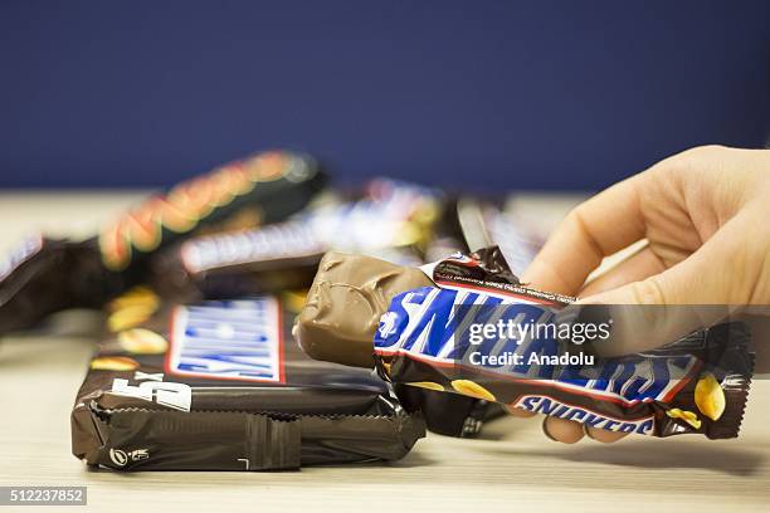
A straight line from the brown candy wrapper at pixel (228, 394) to the snickers wrapper at pixel (540, 361) would be 9.7 cm long.
Point (619, 353) and point (274, 287) are 19.4 cm apart.
Point (690, 179) appears at a camera distance of 54.8 cm.
The snickers wrapper at pixel (540, 361) lies at roughly 47.8 cm from the camera.
